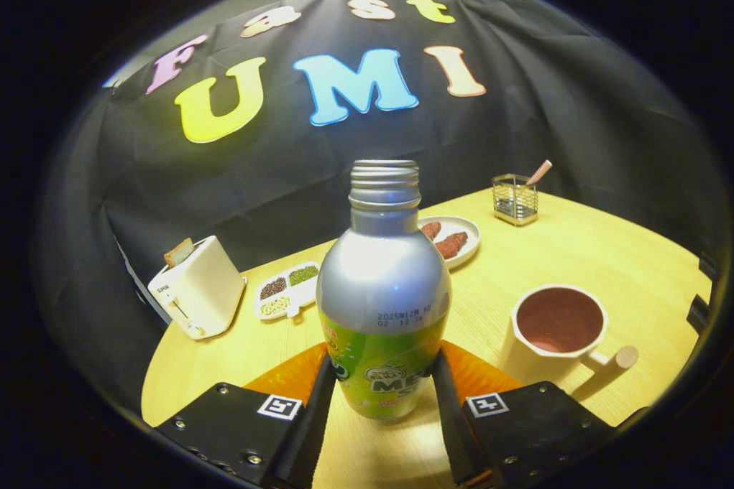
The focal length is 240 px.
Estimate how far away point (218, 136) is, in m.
0.45
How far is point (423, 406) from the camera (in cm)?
19.1
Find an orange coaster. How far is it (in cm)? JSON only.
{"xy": [476, 375], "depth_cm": 9.3}
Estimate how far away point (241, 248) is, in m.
0.60
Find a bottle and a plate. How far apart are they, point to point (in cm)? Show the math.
Bottle: at (384, 291), depth ~ 8.2 cm
Plate: at (472, 243), depth ~ 42.5 cm
Offset across the image ~ 16.9 cm
Depth offset = 42.5 - 8.2 = 34.3 cm
Total distance = sqrt(offset across the image**2 + depth offset**2) = sqrt(16.9**2 + 34.3**2) = 38.2 cm
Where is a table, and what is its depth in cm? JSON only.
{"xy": [586, 249], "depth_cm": 33.1}
